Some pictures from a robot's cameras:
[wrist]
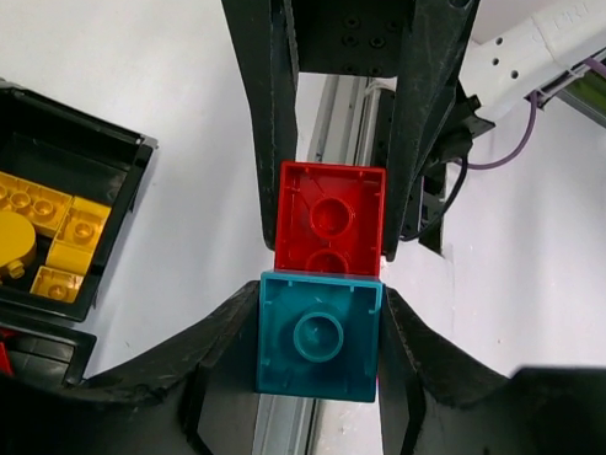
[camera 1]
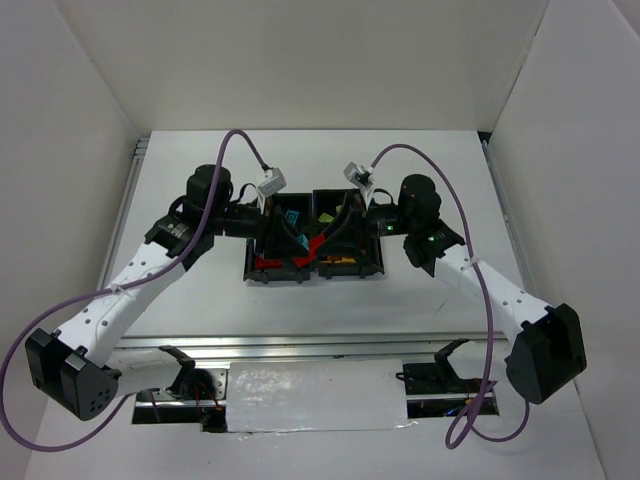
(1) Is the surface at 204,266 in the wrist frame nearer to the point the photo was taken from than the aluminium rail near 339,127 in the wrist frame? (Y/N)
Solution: Y
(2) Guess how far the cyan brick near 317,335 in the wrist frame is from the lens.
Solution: 0.127 metres
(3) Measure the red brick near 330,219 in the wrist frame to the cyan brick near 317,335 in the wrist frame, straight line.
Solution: 0.036 metres
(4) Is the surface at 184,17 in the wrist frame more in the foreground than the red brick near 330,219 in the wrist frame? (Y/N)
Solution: N
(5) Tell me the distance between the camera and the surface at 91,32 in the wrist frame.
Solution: 0.488 metres
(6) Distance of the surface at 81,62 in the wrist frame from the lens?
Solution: 0.471 metres
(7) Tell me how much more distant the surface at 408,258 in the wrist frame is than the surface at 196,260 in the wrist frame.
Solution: 0.098 metres
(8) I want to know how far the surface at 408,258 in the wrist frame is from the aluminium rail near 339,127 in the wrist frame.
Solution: 0.178 metres
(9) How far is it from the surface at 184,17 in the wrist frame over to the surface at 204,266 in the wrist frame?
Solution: 0.285 metres
